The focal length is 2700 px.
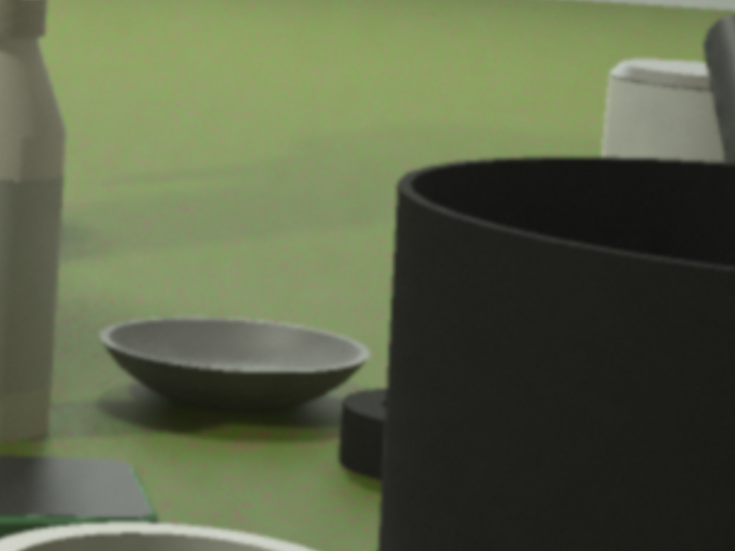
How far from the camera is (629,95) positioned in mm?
942

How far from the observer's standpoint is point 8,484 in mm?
758

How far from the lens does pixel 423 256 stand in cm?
60.5

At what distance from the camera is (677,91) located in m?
0.930

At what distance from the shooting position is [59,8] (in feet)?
8.749

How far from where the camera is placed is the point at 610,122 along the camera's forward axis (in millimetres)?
954

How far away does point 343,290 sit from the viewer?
116.9cm

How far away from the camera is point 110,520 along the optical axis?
730 mm
